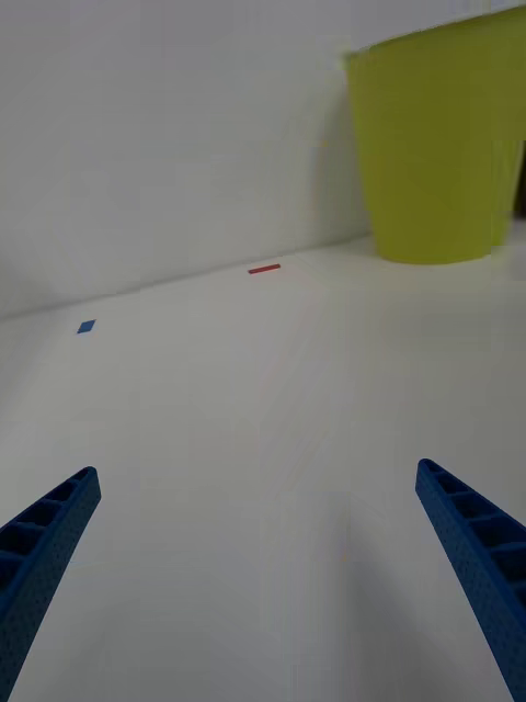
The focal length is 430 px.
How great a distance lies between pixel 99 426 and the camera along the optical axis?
0.343 metres

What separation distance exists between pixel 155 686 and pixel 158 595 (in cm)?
3.9

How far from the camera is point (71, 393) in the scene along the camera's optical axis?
397 mm

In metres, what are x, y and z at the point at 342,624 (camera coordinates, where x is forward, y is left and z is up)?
(0.180, -0.034, -0.114)

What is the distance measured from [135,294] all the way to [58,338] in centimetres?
13.0

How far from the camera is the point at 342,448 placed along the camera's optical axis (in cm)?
27.1

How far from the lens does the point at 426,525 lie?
212 mm

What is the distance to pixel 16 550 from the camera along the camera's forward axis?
0.111m

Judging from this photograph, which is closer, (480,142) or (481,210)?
(480,142)

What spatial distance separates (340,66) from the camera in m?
0.525

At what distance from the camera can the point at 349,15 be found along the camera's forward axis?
19.84 inches

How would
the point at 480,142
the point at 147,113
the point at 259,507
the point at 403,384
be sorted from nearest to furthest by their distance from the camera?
1. the point at 259,507
2. the point at 403,384
3. the point at 480,142
4. the point at 147,113

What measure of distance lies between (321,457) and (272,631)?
10.5 centimetres

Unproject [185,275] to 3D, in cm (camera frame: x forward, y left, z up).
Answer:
(62.4, 11.0, 11.2)

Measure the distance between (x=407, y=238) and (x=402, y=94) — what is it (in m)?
0.148

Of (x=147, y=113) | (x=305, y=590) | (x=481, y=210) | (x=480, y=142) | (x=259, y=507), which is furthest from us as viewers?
(x=147, y=113)

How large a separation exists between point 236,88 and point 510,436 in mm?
487

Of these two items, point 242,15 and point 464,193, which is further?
point 242,15

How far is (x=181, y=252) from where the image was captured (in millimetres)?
606

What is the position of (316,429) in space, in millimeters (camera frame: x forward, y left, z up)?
(291, -37, -51)

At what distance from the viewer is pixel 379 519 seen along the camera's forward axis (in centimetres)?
22.1

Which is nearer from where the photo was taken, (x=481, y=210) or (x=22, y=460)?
(x=22, y=460)

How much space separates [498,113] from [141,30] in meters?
0.387
